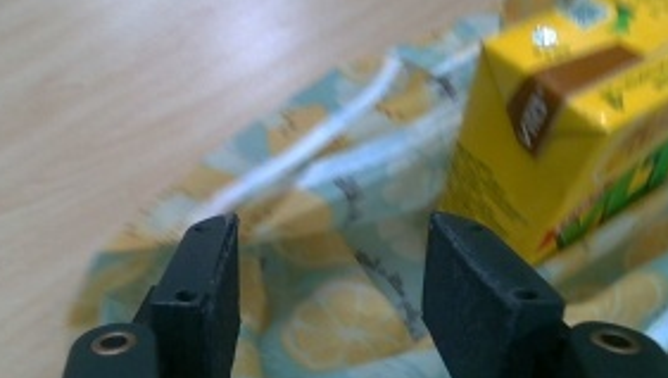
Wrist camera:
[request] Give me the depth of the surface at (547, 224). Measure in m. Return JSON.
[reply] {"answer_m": 0.151}
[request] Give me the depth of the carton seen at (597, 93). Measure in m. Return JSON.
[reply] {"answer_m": 0.127}
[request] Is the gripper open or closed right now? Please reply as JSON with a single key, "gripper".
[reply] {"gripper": "open"}
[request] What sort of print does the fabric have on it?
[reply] It has yellow citrus slices and dark lettering on a pale blue-green background.
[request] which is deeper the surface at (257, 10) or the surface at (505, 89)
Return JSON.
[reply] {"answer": "surface at (257, 10)"}
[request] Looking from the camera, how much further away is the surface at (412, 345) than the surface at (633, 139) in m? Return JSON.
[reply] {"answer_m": 0.061}
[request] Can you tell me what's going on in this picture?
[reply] Two dark gripper fingers reach over a citrus-patterned fabric item with white straps or trim, with a yellow box on the right and a pale wood-look surface beneath.
